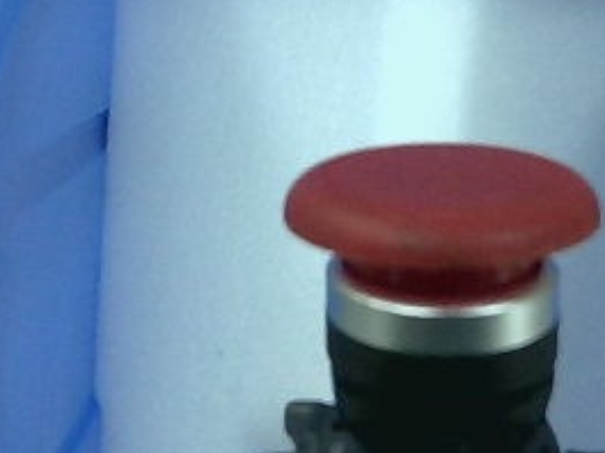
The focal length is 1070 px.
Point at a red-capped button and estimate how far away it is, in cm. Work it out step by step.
Location: (425, 220)
Opposite edges: (287, 223), (596, 223)
Size in pixels = 596 - 287 = 309 px
Real size ≈ 4.2 cm
Distance = focal length · real size / size in pixels = 1070 · 4.2 / 309 = 14.5 cm
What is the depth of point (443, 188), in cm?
14.8
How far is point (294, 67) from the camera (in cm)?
28.9
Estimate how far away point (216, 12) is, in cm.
28.6
